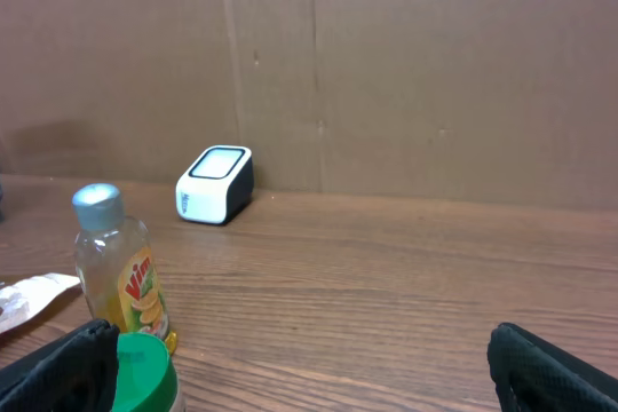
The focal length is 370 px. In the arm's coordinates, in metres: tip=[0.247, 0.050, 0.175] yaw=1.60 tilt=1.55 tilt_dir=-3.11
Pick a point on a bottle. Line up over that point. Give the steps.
Bottle: pixel (116, 268)
Where the gripper would land: below the picture
Offset right in the picture ≈ -0.151 m
Offset up in the picture ≈ 0.154 m
Picture right, in the arm's axes = (cos(yaw), sin(yaw)) = (cos(1.60), sin(1.60)) = (-0.029, 1.000)
Picture up, in the arm's axes = (-sin(yaw), cos(yaw)) = (-1.000, -0.029)
Move = offset right × picture right + offset up × picture up = -0.151 × (-0.029, 1.000) + 0.154 × (-1.000, -0.029) = (-0.150, -0.155) m
Goal = tip + move = (0.247, 0.050) + (-0.150, -0.155) = (0.097, -0.105) m
Distance to move = √((-0.150)² + (-0.155)²) = 0.216 m
Already lined up (within 0.02 m)? 0.216 ≥ 0.02, so no
